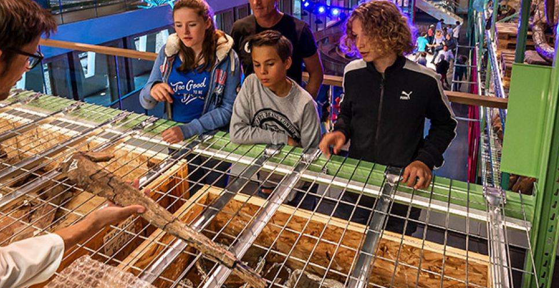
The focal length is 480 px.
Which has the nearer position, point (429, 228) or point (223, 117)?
point (429, 228)

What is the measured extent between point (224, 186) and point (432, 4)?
1651 cm

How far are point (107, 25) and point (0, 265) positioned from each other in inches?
373

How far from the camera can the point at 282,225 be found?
1594 mm

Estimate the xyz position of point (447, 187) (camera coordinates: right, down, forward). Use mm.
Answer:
(514, 133, 1584)

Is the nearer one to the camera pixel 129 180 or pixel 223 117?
pixel 129 180

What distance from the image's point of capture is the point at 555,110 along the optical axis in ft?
4.11

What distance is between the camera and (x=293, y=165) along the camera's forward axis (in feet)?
5.38

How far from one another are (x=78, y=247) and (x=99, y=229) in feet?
0.44

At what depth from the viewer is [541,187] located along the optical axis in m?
1.31

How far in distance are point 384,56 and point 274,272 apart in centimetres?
91

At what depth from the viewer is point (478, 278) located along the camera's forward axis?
1.46 metres

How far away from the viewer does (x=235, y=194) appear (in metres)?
1.44

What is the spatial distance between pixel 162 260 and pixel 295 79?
1.47 meters

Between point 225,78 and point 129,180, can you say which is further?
point 225,78

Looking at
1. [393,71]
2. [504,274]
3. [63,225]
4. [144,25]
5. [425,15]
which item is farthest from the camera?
[425,15]

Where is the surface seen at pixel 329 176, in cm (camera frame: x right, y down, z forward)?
(15, 10, 158)

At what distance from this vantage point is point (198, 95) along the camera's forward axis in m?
2.20

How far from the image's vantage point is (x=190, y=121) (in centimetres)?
220

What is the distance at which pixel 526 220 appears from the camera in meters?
1.39

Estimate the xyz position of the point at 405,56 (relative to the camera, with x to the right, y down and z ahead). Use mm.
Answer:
(484, -342, 1967)

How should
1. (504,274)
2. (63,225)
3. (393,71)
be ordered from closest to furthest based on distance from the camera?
(504,274) < (63,225) < (393,71)

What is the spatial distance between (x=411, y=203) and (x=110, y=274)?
33.6 inches
